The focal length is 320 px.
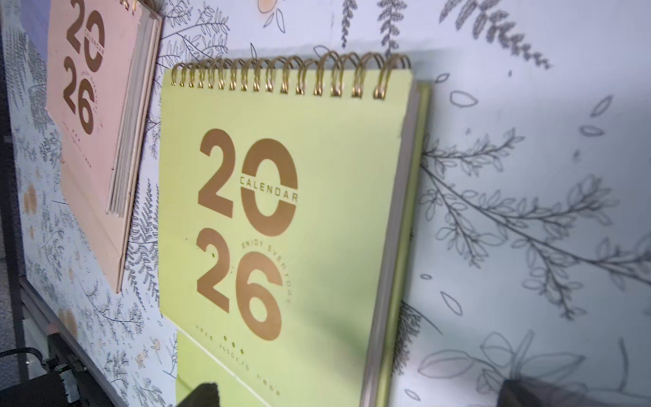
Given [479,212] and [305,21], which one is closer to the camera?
[479,212]

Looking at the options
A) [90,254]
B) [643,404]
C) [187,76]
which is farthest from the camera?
[90,254]

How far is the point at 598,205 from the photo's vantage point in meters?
0.073

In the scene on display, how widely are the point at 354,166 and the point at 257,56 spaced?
0.268ft

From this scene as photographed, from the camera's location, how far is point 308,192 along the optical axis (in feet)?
0.377

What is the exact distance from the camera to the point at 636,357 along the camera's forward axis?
6.9 centimetres

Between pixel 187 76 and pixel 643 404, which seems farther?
pixel 187 76

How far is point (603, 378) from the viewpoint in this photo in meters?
0.074

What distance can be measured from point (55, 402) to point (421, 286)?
1.473ft

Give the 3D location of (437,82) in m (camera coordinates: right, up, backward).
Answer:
(0.035, 0.035, -0.098)

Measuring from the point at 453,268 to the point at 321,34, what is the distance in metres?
0.094

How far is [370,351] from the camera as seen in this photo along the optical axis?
10.3cm

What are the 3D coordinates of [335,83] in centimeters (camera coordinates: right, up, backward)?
(0.4, 3.6, -10.5)

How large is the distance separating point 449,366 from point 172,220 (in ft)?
0.514

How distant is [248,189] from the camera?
13.7cm

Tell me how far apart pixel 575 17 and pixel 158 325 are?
0.281 metres

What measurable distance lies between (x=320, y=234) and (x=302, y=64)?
0.056 meters

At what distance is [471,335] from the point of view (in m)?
0.095

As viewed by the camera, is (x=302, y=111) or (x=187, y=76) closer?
(x=302, y=111)

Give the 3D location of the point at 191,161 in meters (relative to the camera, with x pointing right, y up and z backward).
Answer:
(-0.066, 0.019, -0.166)

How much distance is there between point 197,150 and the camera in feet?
0.531

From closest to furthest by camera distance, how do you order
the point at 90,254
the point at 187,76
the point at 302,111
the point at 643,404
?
the point at 643,404, the point at 302,111, the point at 187,76, the point at 90,254

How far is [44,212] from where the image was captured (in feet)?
1.428
